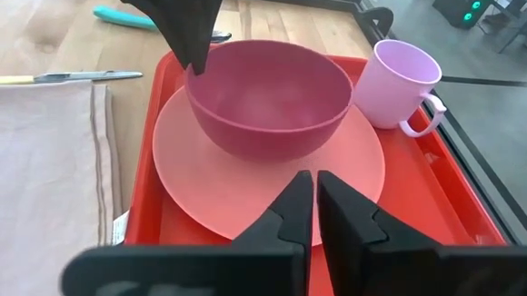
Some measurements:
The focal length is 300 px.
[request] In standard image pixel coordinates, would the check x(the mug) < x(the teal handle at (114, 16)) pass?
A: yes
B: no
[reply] B
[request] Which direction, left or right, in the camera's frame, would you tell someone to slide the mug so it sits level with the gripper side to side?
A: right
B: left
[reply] B
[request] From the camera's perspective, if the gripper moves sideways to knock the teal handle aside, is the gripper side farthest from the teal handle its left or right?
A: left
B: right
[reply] B
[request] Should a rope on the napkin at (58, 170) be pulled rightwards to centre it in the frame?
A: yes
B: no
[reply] A
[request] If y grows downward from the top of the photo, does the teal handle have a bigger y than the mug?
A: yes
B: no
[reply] B
